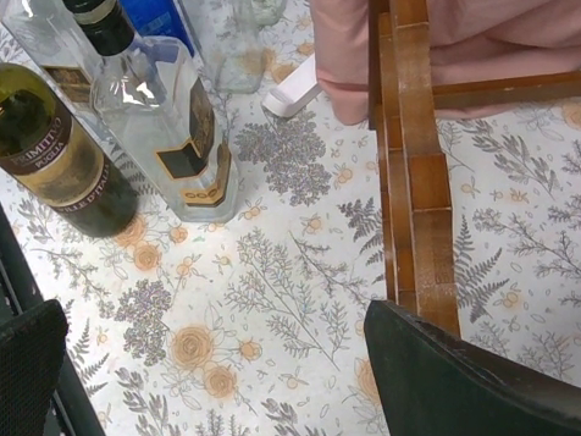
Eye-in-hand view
required lateral move for the dark wine bottle = Left.
the dark wine bottle distance along gripper axis = 23.6 centimetres.
